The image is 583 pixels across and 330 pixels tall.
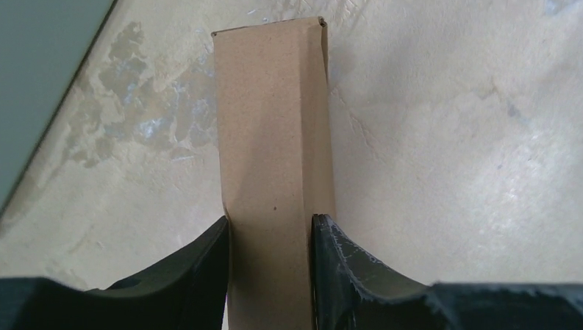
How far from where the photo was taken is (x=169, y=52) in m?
0.25

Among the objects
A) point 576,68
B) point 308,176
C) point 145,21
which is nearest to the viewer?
point 308,176

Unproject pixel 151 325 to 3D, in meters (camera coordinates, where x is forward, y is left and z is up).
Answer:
(0.060, 0.027, -0.031)

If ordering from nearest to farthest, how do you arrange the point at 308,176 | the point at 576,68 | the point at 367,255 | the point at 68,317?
the point at 68,317
the point at 367,255
the point at 308,176
the point at 576,68

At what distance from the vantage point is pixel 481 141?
205 mm

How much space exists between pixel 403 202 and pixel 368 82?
0.09 m

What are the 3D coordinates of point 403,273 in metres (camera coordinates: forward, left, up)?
(0.211, -0.076, -0.074)

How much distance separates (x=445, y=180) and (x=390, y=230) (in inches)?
1.96

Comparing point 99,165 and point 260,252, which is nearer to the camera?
point 260,252

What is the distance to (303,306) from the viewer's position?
0.13 meters

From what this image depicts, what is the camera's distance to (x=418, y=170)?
8.35 inches

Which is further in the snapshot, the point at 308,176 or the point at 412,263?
the point at 412,263

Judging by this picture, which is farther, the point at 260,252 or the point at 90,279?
the point at 90,279

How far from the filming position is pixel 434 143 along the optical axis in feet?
0.69

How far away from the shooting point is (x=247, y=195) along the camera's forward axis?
0.436 ft

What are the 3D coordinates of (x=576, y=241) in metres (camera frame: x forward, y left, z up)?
(0.192, -0.178, -0.048)

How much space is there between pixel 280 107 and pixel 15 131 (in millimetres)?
235

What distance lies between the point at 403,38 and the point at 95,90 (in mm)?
247

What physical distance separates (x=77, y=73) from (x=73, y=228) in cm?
13.0

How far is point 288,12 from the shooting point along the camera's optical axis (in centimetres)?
23.4

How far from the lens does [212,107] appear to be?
243mm

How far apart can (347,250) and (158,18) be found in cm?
24.7

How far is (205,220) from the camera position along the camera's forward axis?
0.24m
